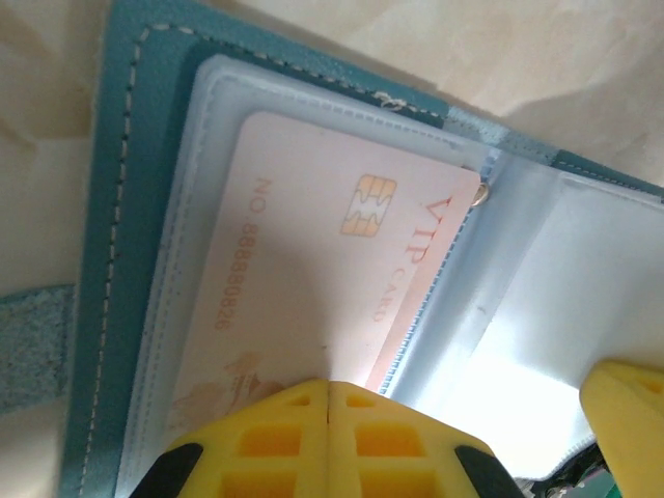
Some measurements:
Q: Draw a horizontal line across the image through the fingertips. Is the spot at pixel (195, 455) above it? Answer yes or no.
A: no
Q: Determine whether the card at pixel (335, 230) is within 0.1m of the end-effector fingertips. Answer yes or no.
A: yes
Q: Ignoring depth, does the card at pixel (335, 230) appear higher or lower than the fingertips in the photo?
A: higher
